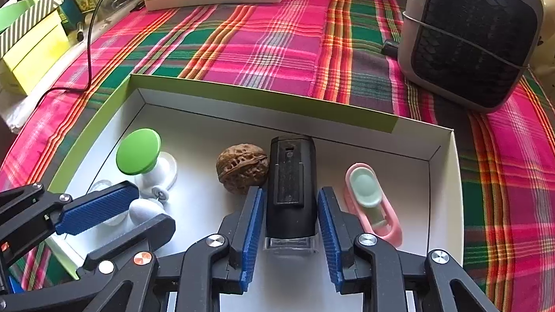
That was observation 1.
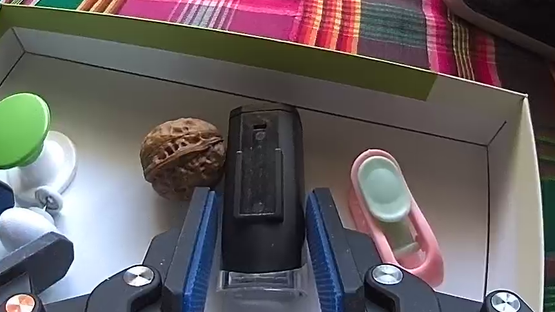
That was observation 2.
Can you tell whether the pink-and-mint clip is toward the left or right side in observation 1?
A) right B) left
A
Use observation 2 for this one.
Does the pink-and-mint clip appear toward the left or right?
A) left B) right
B
